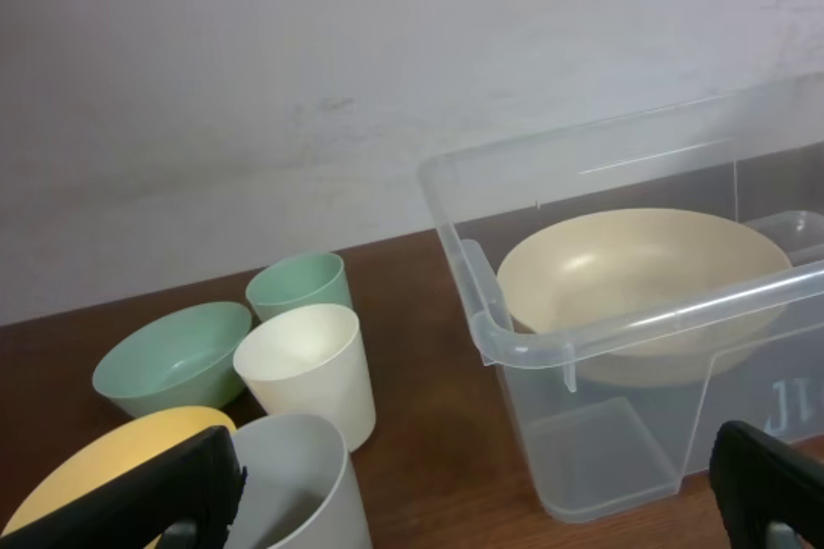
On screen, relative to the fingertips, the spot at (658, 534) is lower.
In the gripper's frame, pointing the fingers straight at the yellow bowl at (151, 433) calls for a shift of 211 millimetres left and 158 millimetres down.
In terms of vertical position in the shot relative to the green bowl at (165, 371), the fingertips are further down.
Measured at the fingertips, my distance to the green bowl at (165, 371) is 441 millimetres.
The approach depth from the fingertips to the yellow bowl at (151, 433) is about 167 millimetres.
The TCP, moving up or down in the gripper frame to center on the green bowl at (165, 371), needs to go 195 millimetres down.
